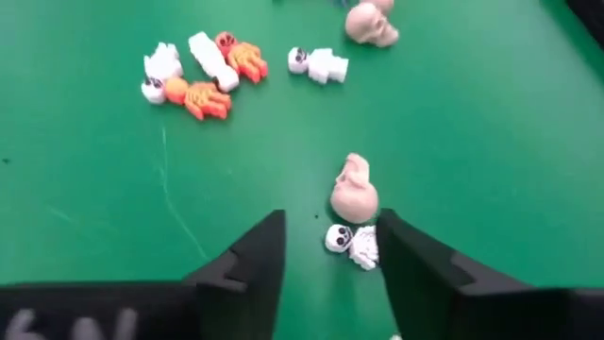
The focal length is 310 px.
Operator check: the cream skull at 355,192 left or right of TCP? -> Right
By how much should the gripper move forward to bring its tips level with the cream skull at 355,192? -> About 2.6 cm
